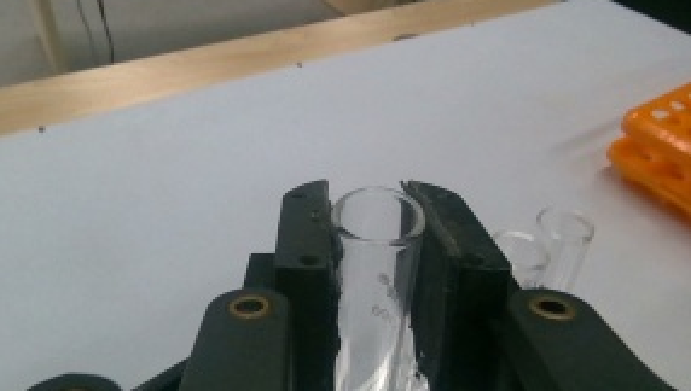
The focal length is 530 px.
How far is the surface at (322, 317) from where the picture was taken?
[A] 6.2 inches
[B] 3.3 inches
[B]
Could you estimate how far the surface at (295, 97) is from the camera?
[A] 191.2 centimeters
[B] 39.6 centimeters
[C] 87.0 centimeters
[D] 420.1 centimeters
[B]
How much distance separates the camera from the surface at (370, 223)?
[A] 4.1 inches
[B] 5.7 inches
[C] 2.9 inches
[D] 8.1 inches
[A]
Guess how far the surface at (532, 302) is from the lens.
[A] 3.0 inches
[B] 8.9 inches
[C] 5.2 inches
[A]
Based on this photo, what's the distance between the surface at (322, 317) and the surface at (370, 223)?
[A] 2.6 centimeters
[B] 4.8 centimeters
[A]
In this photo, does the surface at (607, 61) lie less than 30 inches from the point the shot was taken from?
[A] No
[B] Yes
[B]
